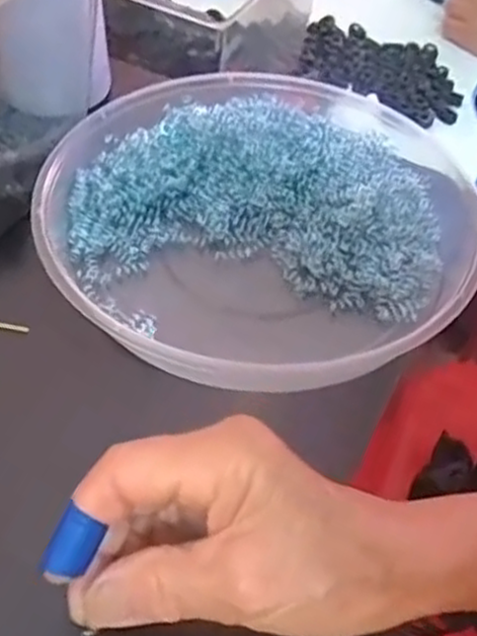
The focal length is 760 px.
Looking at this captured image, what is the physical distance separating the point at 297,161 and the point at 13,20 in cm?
19.2

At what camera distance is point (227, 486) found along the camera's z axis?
24.4 cm

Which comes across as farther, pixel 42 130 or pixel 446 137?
pixel 446 137

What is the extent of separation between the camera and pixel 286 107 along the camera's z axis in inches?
18.34

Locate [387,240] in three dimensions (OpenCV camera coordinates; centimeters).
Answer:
(8.2, -4.3, 41.4)

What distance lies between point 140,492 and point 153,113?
0.277 m

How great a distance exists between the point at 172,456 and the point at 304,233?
0.201 meters

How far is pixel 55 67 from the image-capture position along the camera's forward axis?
0.458m

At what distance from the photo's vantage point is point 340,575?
0.242 meters

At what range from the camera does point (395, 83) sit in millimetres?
715

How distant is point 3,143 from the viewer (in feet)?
1.440

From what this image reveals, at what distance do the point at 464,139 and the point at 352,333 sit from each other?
37.0 cm

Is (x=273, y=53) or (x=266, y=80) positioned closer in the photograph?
(x=266, y=80)

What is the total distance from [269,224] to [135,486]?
0.706 ft

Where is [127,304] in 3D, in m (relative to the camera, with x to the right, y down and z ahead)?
(-0.057, -0.007, 0.391)

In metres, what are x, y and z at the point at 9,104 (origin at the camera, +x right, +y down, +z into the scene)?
(-0.145, -0.135, 0.472)

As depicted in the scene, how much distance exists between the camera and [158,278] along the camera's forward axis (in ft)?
1.331

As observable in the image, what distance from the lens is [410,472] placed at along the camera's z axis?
0.740 m

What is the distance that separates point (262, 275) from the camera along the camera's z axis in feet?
1.344

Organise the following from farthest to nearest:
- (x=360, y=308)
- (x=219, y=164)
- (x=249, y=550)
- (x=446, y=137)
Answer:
(x=446, y=137)
(x=219, y=164)
(x=360, y=308)
(x=249, y=550)

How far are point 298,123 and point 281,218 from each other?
0.069 metres

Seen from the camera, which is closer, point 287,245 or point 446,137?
point 287,245

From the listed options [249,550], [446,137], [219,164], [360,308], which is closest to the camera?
[249,550]
